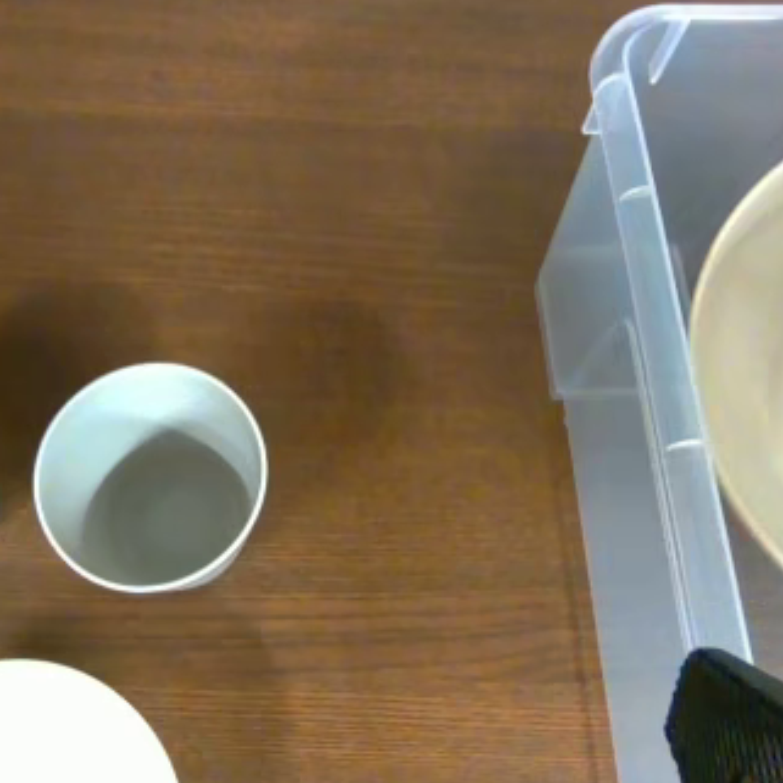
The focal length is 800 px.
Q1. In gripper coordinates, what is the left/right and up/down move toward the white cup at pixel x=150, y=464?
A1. 2.6 in to the left; 3.9 in down

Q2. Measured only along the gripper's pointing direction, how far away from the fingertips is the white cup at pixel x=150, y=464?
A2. 9.0 in

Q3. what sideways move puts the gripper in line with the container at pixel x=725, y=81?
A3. 6.0 in to the right

